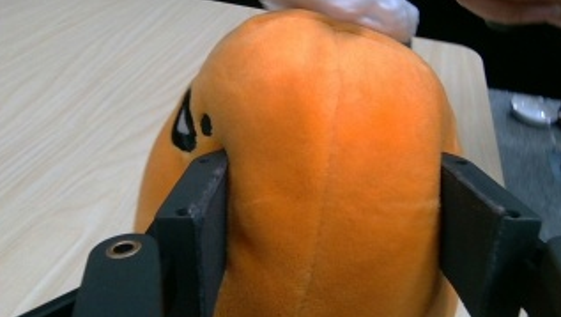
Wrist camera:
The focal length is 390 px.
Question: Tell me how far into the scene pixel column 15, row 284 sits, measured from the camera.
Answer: It's 7.3 in away.

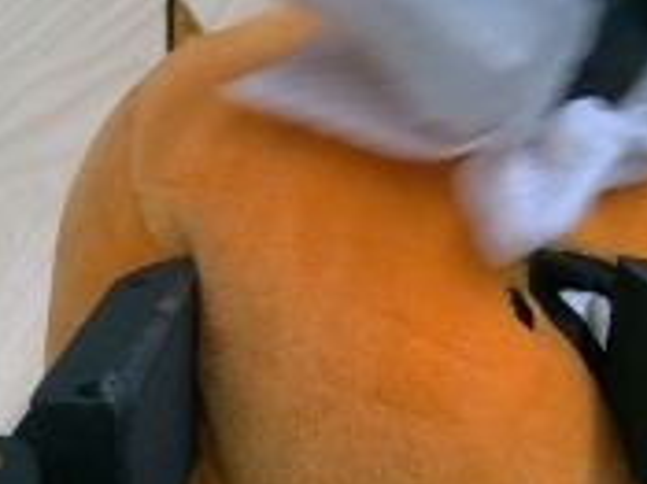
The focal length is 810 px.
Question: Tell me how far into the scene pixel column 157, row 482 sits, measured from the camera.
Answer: It's 2.9 in away.

